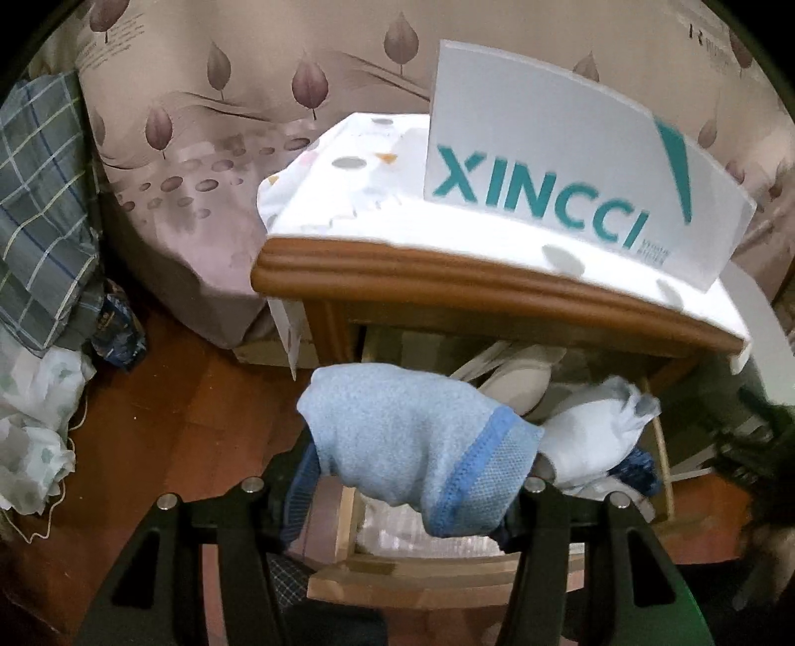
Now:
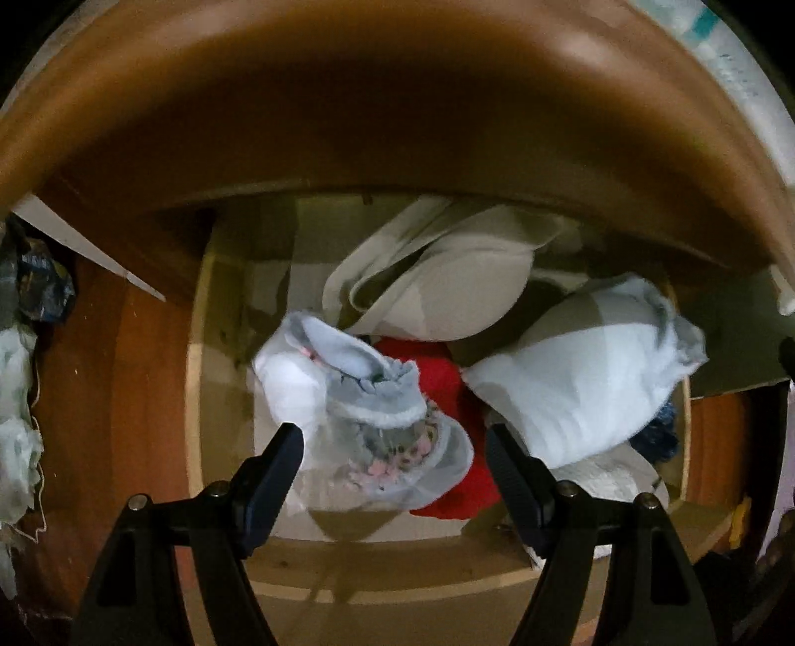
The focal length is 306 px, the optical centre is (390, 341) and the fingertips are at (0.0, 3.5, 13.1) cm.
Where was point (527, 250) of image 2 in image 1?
[548, 367]
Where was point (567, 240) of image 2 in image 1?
[577, 360]
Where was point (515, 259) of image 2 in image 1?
[541, 372]
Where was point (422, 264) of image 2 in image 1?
[495, 374]
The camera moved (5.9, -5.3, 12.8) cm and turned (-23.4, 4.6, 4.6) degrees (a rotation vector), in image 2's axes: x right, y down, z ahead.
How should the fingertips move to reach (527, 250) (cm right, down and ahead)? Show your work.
Same point in image 1: (548, 367)
Lens distortion: too large to triangulate
Estimated depth ≈ 14.0 cm
Right of the camera ≈ 7.0 cm
Down from the camera ≈ -4.6 cm
From the fingertips = (right, down, depth) − fingertips = (7.0, -4.6, 14.0) − (0.0, 3.5, 13.1) = (7.0, -8.1, 0.9) cm
If I closed now, would that point be between the fingertips? no
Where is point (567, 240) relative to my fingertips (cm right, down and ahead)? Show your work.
Same point in image 1: (577, 360)
Lens distortion: too large to triangulate
Estimated depth ≈ 26.0 cm
Right of the camera ≈ 17.8 cm
Down from the camera ≈ -10.2 cm
From the fingertips = (right, down, depth) − fingertips = (17.8, -10.2, 26.0) − (0.0, 3.5, 13.1) = (17.8, -13.7, 12.9) cm
If I closed now, would that point be between the fingertips? no
